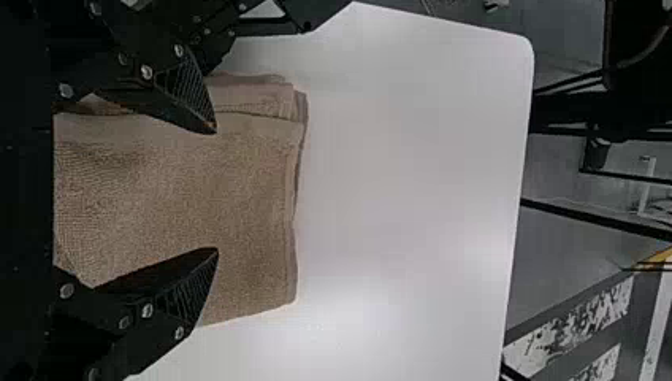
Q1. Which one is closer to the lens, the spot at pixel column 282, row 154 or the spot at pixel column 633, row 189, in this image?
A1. spot at pixel column 282, row 154

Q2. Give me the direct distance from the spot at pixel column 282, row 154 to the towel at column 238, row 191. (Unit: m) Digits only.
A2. 0.05

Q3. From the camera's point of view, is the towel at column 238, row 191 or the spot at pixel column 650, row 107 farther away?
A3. spot at pixel column 650, row 107

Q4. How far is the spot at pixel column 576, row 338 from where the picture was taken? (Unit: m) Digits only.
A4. 2.96

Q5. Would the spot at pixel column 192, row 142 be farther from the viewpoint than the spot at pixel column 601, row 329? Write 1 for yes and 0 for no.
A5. 0

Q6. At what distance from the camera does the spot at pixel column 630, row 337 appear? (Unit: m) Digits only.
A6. 3.75

